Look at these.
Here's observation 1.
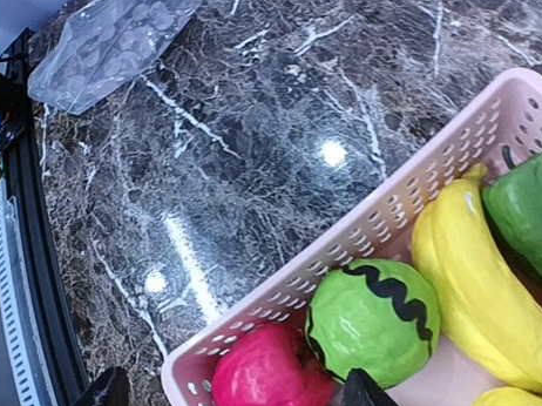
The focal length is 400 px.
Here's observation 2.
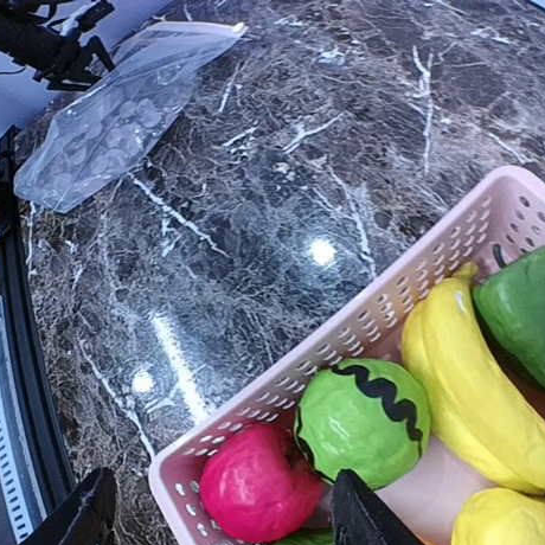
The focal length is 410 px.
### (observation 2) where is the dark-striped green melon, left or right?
Right

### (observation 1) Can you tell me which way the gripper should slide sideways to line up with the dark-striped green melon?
Right

